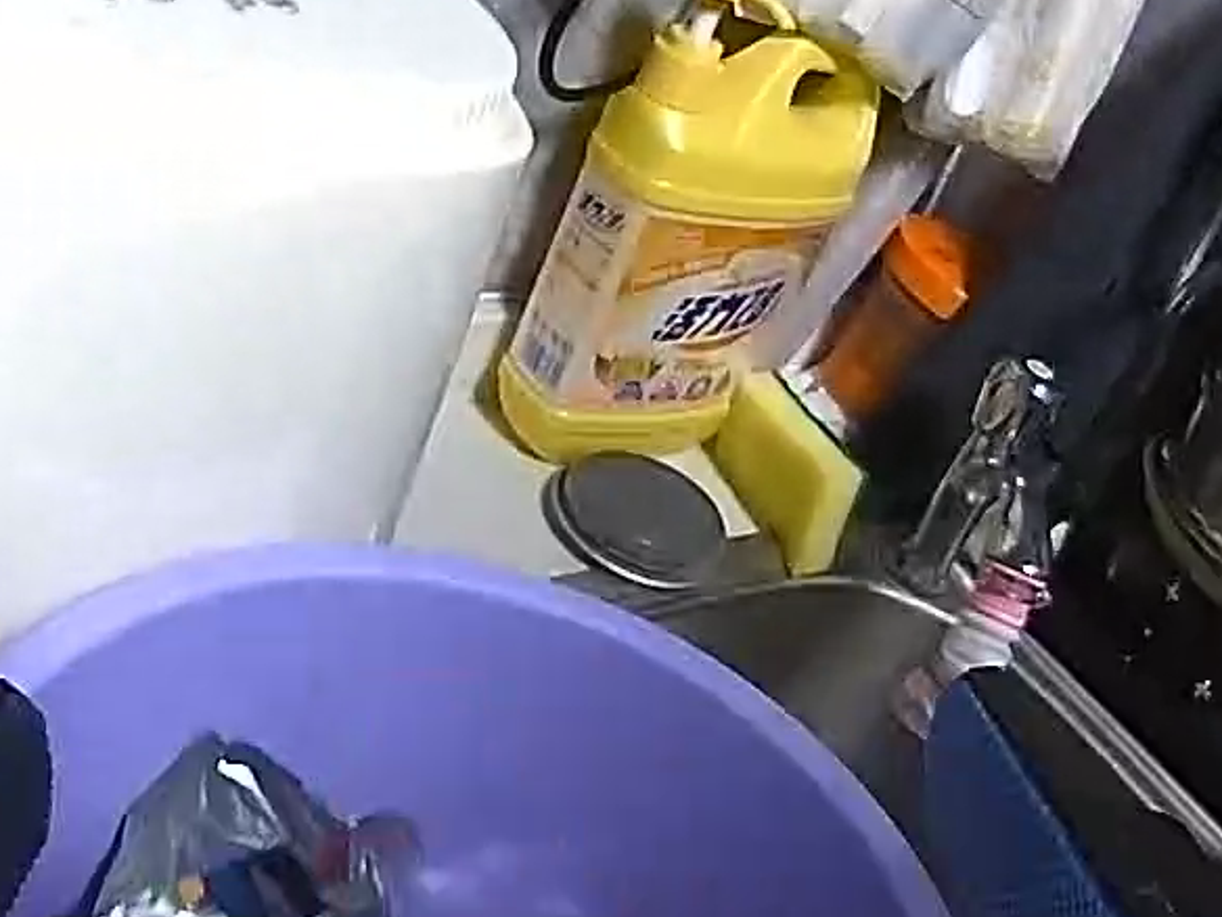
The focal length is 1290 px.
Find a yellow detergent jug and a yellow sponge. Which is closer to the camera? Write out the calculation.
Yellow detergent jug: pixel (720, 172), depth ~ 53.1 cm
Yellow sponge: pixel (791, 474), depth ~ 59.8 cm
Compare the depths: 53.1 < 59.8
Closer: yellow detergent jug
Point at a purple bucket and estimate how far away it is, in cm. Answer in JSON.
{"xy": [664, 890], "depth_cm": 27.6}
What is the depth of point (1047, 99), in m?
0.597
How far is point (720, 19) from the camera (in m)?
0.507
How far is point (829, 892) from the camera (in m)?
0.242
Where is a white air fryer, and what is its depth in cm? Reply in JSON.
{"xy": [70, 181], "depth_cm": 20.4}
